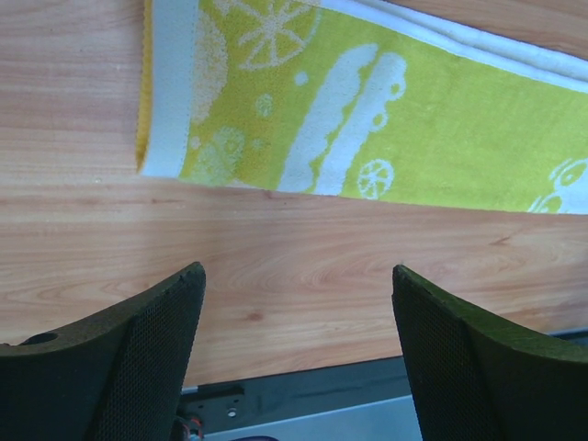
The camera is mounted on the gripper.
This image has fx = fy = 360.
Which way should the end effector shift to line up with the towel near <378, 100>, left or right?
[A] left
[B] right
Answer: [B]
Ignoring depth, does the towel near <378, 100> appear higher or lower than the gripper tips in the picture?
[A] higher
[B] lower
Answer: [A]
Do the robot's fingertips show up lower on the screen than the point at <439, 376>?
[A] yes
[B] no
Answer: [B]
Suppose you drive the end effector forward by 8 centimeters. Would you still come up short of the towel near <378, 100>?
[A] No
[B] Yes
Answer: [B]
